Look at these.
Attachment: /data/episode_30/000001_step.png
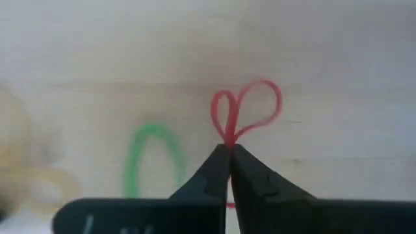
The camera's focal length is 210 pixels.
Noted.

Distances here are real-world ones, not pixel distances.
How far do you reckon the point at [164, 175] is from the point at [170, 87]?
5.6 cm.

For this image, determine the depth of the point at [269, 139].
13.0 cm.

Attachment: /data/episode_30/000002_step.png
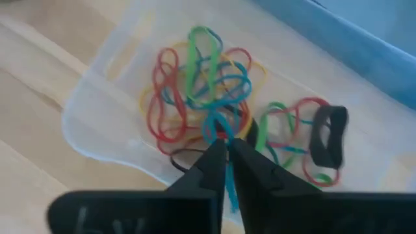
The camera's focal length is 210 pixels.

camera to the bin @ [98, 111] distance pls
18.6 cm.

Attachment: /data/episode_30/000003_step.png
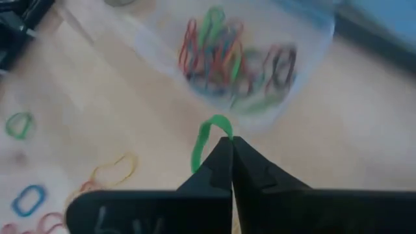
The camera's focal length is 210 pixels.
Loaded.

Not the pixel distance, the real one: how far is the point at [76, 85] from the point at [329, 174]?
43.0 cm.

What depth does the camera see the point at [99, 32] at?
39.3 cm.

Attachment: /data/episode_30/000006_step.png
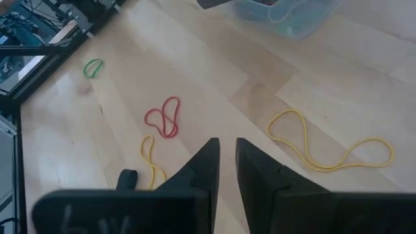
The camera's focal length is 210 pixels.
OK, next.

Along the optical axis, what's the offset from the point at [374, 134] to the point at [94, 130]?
19.6 cm.

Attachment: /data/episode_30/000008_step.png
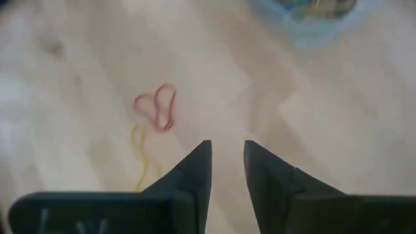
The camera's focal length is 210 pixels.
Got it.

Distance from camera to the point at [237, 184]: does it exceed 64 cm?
No.

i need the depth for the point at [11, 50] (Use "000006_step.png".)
52.3 cm.

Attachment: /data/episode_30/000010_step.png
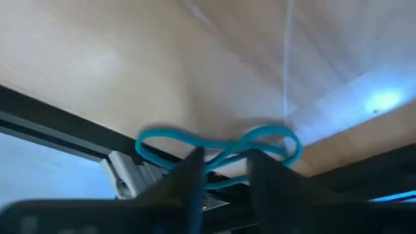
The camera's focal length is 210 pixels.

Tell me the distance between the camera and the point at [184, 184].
6.3 cm.

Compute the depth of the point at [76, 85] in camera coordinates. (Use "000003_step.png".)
38.8 cm.

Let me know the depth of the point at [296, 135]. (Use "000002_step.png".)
18.7 cm.

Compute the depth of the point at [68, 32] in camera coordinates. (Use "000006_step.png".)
62.7 cm.

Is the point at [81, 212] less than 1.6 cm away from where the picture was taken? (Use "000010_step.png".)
No.

